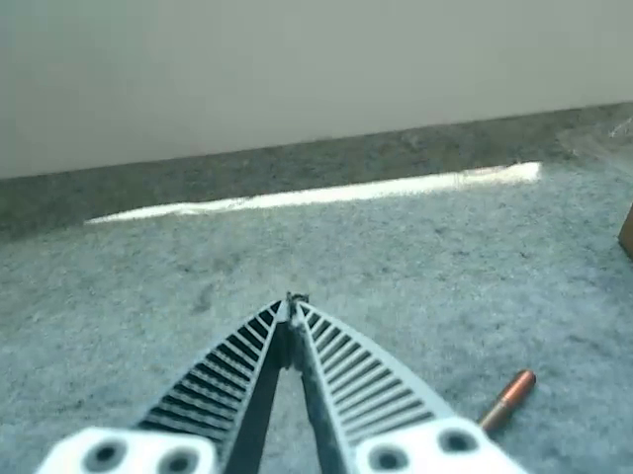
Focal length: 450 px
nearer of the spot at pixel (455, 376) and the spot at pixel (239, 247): the spot at pixel (455, 376)
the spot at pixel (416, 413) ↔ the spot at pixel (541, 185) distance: 0.354 m
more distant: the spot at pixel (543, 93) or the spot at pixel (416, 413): the spot at pixel (543, 93)
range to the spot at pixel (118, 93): 0.448 m
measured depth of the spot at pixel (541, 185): 0.384 m
